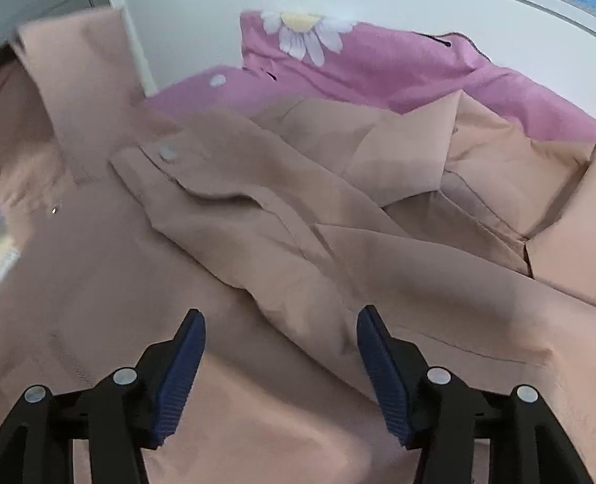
- the pink bedspread at x=408, y=66 distance from viewpoint: 282 mm
- nearest pick (the surface at x=508, y=81, the surface at x=313, y=419): the surface at x=313, y=419
- depth at the surface at x=274, y=32: 402 mm
- depth reading for the surface at x=389, y=2: 260 mm
- distant one of the surface at x=416, y=390, the surface at x=330, y=11: the surface at x=330, y=11
- the surface at x=204, y=381 range from camera: 140 mm
